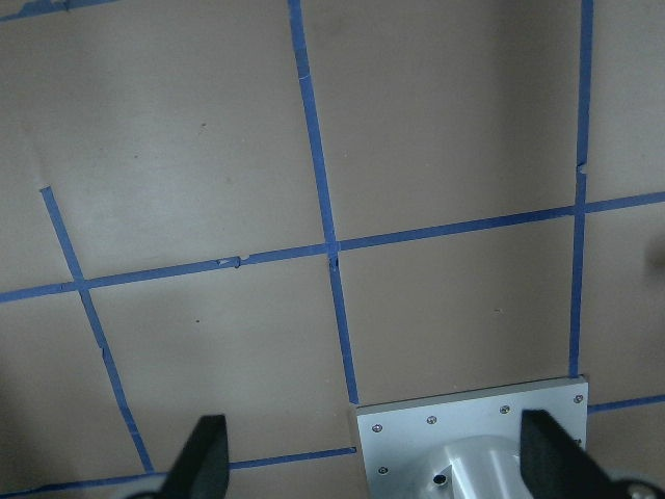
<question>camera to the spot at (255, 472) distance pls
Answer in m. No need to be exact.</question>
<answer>About 0.56 m.</answer>
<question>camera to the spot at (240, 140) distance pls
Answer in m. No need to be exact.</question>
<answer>About 0.42 m.</answer>
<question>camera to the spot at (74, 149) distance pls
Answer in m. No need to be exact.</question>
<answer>About 0.42 m.</answer>
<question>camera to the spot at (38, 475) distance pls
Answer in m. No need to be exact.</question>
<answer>About 0.55 m.</answer>
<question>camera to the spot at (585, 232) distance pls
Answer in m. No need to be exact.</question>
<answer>About 0.47 m.</answer>
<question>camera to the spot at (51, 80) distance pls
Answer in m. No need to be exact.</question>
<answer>About 0.40 m.</answer>
